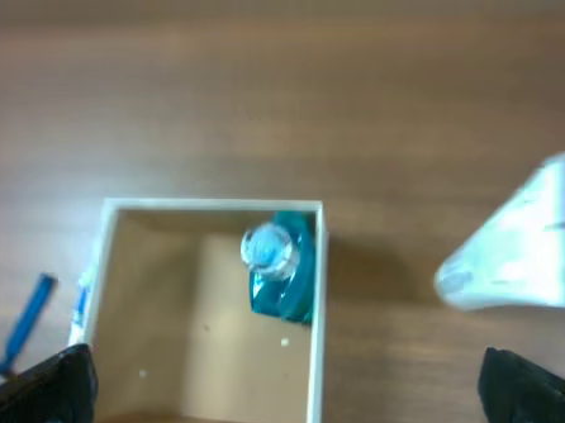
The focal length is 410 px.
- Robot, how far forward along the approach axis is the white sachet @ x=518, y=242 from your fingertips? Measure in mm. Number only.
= 138
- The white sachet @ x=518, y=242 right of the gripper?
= yes
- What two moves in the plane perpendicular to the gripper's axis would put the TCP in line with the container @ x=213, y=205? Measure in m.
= left by 0.072 / down by 0.064
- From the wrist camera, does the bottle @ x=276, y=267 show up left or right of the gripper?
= left
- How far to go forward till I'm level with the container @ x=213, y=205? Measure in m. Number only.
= 0.243
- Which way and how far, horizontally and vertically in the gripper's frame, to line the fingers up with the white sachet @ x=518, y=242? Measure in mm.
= right by 127 / down by 42
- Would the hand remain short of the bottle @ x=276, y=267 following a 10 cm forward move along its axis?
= yes
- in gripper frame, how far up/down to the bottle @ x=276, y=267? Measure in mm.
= down by 61
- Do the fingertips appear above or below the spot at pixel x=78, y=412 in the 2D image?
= above
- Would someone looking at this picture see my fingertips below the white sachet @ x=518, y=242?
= yes
